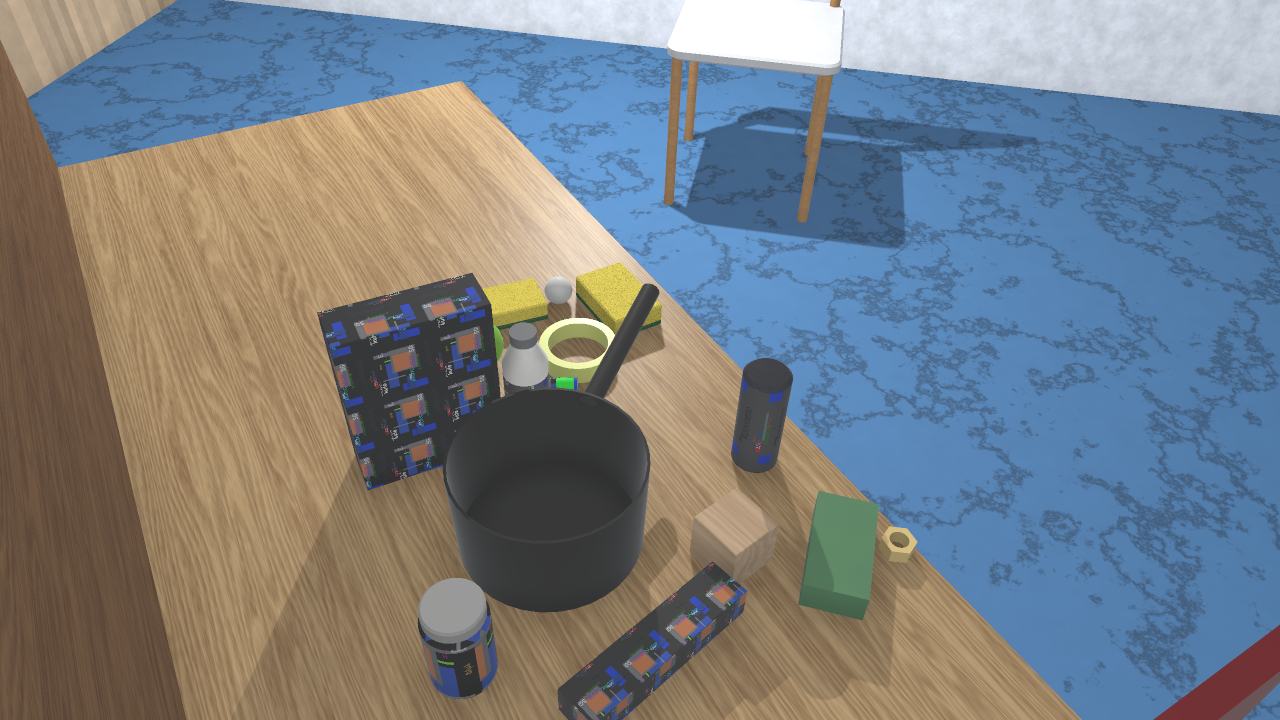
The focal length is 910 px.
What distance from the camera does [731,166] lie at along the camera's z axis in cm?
275.9

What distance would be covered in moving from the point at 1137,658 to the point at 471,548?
1.286m

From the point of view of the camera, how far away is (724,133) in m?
2.911

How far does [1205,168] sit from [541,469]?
271.3cm

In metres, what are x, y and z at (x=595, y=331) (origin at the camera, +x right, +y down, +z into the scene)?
(-0.058, -0.037, 1.176)

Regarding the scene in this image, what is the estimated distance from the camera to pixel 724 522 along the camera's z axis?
0.899 meters

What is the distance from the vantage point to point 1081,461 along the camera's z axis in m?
1.905

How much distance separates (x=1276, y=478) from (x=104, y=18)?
3776 mm

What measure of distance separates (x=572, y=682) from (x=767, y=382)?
35.4cm

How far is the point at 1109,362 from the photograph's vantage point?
84.33 inches

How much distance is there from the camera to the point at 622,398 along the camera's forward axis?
43.68 inches

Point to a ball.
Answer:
[558, 290]

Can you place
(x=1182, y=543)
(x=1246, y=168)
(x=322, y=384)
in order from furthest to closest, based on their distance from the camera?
(x=1246, y=168)
(x=1182, y=543)
(x=322, y=384)

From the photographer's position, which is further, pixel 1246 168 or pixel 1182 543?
pixel 1246 168

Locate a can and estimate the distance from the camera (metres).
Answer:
(761, 414), 0.960 metres

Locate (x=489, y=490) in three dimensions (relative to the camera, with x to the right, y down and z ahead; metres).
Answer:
(-0.164, 0.142, 0.992)

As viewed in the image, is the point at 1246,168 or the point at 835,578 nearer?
the point at 835,578

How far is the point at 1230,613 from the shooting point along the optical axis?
1.641 m

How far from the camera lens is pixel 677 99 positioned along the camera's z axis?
2374mm
